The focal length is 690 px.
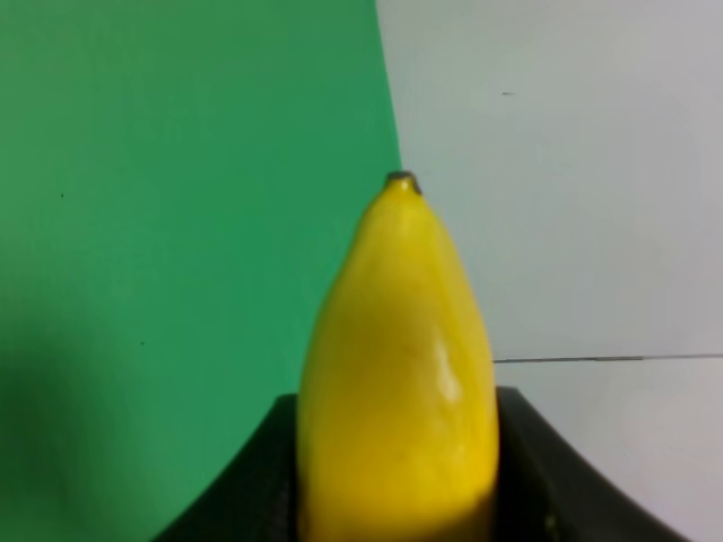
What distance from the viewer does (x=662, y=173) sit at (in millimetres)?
588

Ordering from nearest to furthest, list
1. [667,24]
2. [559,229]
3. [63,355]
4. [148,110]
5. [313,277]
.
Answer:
[63,355] → [148,110] → [313,277] → [667,24] → [559,229]

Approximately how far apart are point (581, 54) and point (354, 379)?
0.56m

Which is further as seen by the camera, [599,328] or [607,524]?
[599,328]

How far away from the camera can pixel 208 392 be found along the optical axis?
367 mm

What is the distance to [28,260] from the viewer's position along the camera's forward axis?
27.7cm

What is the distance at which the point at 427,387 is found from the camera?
0.09 metres

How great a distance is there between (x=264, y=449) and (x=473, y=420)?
0.093ft

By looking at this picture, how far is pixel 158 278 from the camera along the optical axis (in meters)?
0.34

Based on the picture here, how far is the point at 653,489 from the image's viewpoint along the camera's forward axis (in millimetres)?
690

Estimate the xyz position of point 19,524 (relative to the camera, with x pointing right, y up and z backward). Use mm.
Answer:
(-130, -98, -264)

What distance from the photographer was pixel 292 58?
0.47 meters

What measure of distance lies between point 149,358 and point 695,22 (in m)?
0.48

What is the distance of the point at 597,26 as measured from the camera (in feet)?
1.86

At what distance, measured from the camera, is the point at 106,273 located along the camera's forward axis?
1.023 ft

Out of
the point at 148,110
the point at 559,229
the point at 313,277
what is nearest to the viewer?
the point at 148,110

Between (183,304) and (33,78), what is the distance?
12.7 cm

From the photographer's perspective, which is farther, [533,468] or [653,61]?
[653,61]

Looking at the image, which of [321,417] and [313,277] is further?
[313,277]

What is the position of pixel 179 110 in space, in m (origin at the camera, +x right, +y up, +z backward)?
(-0.095, 0.082, -0.363)

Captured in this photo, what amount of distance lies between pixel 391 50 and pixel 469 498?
1.925 feet

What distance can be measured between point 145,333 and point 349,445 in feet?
0.85

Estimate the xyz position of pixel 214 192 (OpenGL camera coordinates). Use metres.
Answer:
(-0.082, 0.042, -0.384)
